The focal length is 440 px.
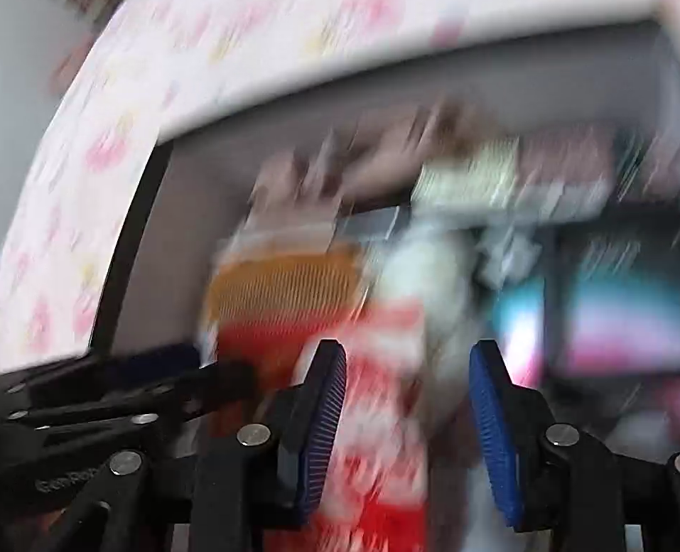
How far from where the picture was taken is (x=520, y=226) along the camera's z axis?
0.167 meters

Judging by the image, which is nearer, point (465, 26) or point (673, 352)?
point (673, 352)

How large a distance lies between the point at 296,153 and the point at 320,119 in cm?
3.8

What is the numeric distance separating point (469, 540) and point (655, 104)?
0.647 feet

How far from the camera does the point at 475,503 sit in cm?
13.8

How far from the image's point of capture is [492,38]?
14.7 cm

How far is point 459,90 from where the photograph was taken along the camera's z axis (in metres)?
0.177

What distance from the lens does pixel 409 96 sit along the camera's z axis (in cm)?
18.7

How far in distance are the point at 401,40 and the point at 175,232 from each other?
222mm

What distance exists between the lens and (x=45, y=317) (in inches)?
19.16

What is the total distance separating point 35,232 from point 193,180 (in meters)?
0.538

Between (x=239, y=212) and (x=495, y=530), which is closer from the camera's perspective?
(x=495, y=530)

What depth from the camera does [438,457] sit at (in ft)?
0.496

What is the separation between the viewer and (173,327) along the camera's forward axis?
0.268 meters

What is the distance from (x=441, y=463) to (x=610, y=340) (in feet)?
0.249

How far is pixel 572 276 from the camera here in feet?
0.474

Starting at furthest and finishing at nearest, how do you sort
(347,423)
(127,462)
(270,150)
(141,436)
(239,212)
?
1. (239,212)
2. (270,150)
3. (347,423)
4. (141,436)
5. (127,462)

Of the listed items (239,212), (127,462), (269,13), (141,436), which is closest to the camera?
(127,462)

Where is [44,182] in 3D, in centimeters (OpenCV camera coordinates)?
(-58.8, -16.4, 70.4)

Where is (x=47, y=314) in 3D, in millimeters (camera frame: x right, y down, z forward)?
(-389, 58, 486)

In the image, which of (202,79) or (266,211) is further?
(202,79)

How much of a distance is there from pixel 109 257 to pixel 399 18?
380 millimetres

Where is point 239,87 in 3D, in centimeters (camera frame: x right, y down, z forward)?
(-10.7, -18.9, 41.1)
